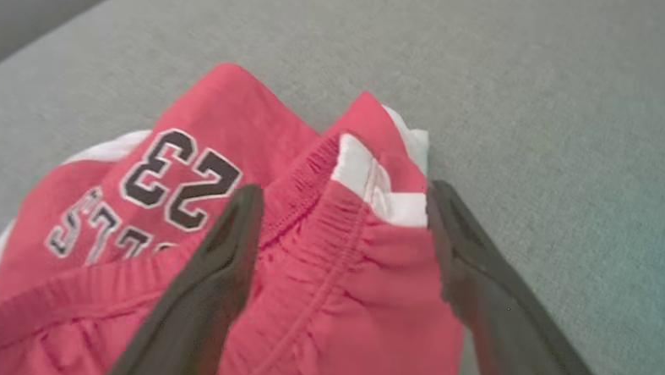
Query: From the camera, how far is the spot at pixel (45,257)?
Result: 5.8 in
Query: Are the camera and the garment at (343,276) separated by more than 4.3 in? (Y/N)
Result: Y
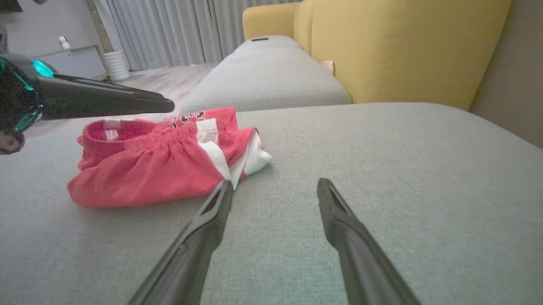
Query: From the camera, how far is the spot at pixel (241,82)?
Result: 27.7 in
Query: Are the camera and the yellow sofa at (403,51) separated by more than 30 in? (Y/N)
Result: N
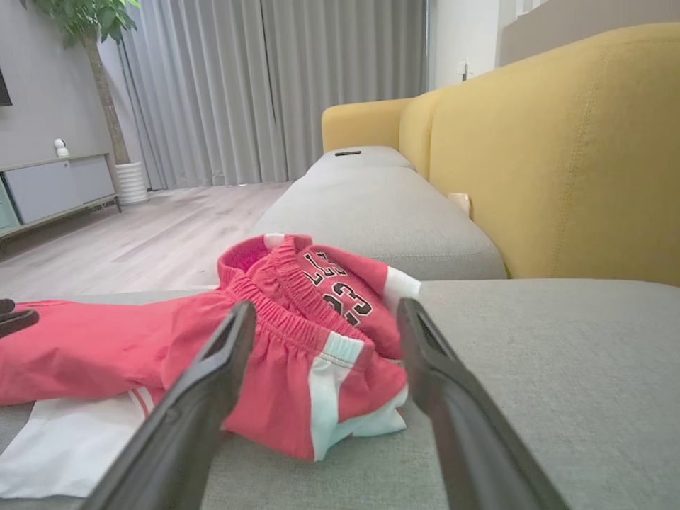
Query: From the camera, how far is the spot at pixel (357,125)?
Result: 111.0 in
Query: Are the camera and the potted plant at (108,86) separated by more than 270 in? (Y/N)
Result: N
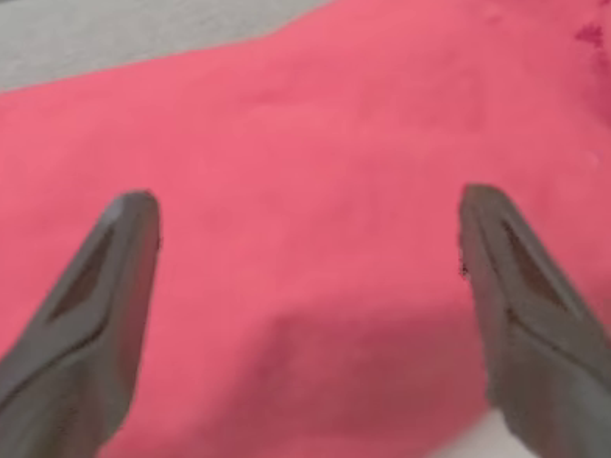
Query: From the camera, how far is the spot at pixel (178,246)?
Result: 6.5 in
Query: Are the camera and the spot at pixel (309,278) separated by more than 8 in? (Y/N)
Result: N
